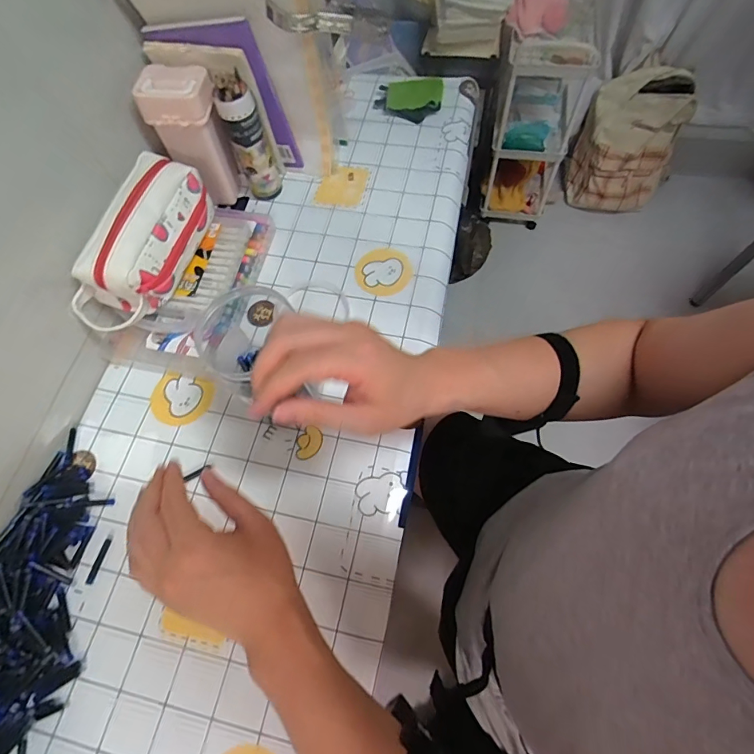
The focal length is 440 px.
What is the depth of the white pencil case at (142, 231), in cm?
52.5
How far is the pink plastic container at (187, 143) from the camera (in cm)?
59.9
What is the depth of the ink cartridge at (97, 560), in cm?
47.4
